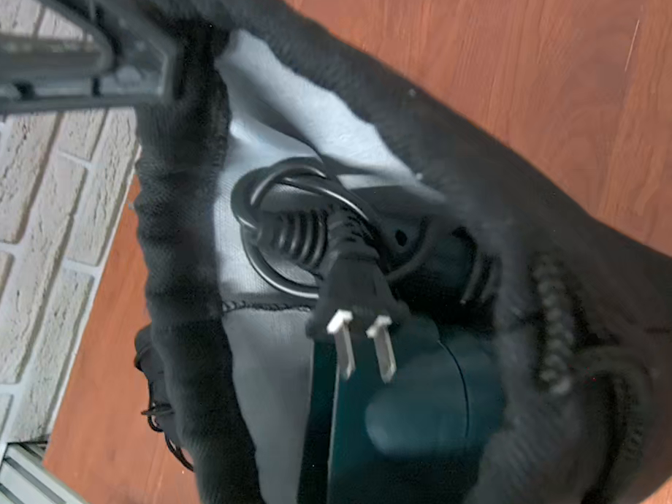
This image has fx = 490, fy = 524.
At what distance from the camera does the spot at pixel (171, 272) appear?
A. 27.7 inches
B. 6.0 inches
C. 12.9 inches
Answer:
B.
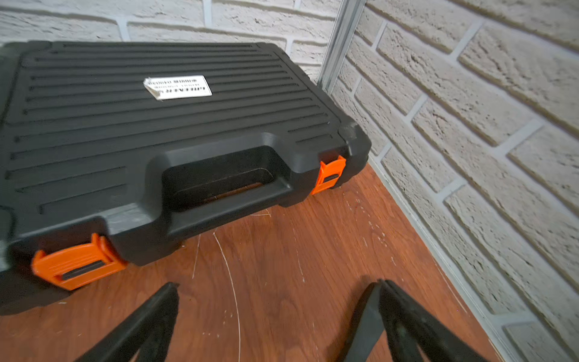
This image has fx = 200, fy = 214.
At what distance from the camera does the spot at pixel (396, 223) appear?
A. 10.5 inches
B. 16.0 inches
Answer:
A.
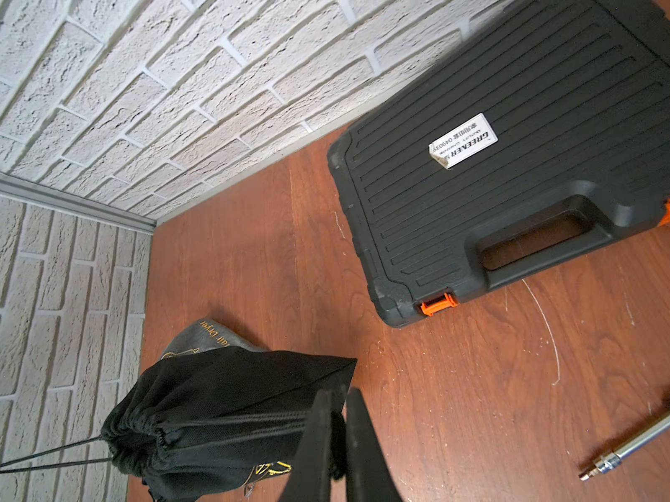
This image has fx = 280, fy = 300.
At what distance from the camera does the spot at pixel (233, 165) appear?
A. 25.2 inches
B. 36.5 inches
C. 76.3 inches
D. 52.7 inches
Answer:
A.
